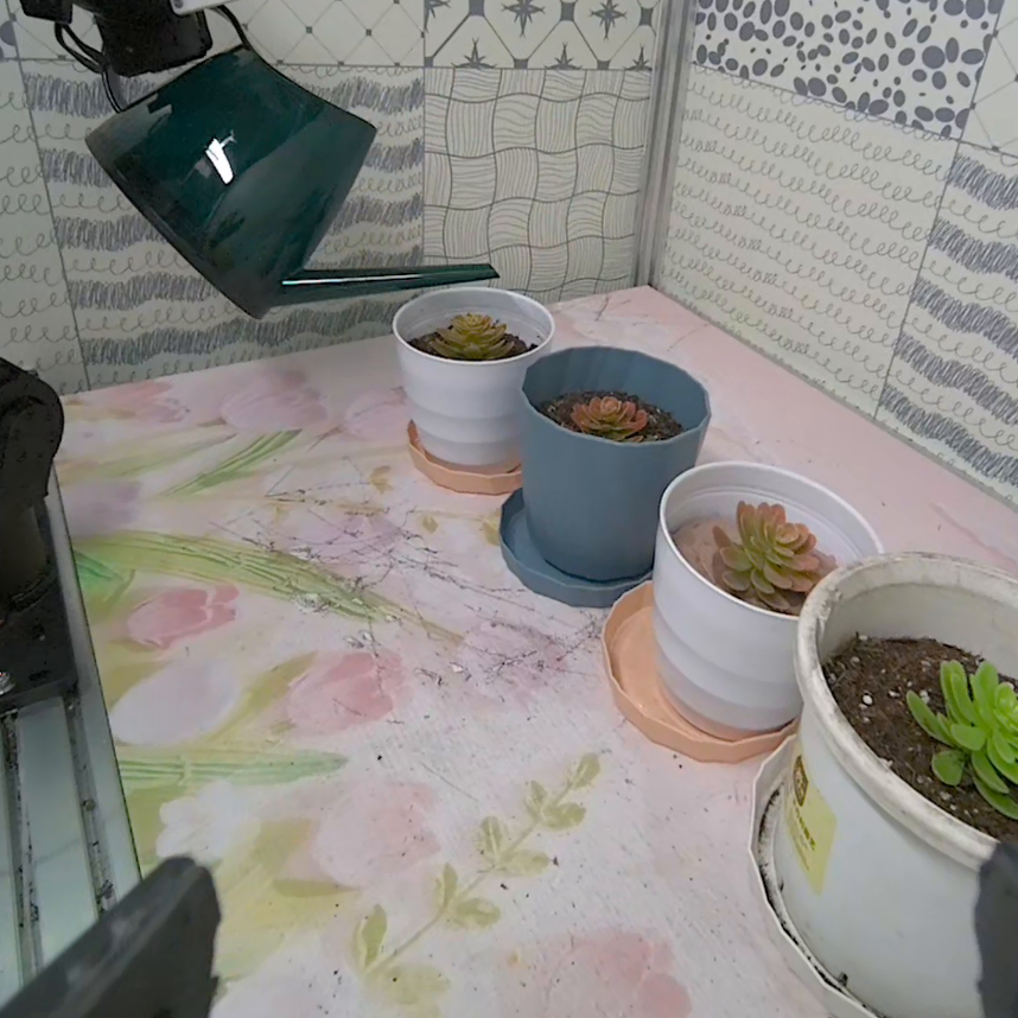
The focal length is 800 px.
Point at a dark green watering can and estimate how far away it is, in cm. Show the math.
Position in the image: (235, 157)
Edges: (206, 278), (374, 135)
Apparent size = sqrt((374 - 206)**2 + (278 - 135)**2) = 221 px
Actual size ~ 16.5 cm
Distance from the camera = focal length * actual size / apparent size = 800 * 16.5 / 221 = 59.7 cm
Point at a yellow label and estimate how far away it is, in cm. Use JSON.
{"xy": [805, 819], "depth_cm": 36.7}
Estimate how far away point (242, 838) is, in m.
0.407
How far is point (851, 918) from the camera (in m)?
0.352
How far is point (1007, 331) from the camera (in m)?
0.734
